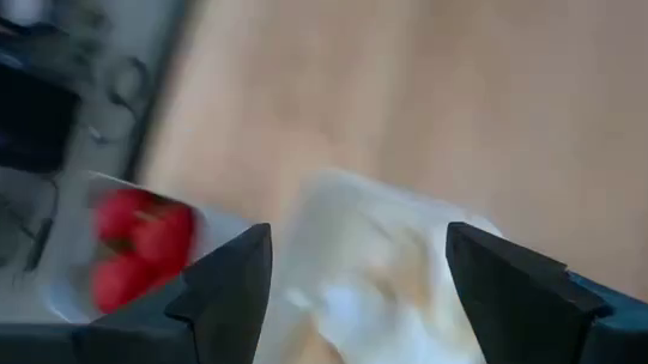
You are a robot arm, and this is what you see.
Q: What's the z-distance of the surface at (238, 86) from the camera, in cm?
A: Looking through the camera, the surface at (238, 86) is about 42.4 centimetres away.
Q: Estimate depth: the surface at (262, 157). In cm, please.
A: Relative to the camera, the surface at (262, 157) sits at a depth of 38.6 centimetres.
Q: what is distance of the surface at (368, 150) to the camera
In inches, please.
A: The z-distance from the camera to the surface at (368, 150) is 13.1 inches.
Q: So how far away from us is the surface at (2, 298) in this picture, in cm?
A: Seen from the camera, the surface at (2, 298) lies at a depth of 216.4 centimetres.
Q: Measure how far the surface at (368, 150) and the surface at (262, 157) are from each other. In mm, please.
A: Going straight from the surface at (368, 150) to the surface at (262, 157) covers 113 millimetres.
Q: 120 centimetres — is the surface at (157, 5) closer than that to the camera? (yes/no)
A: No.
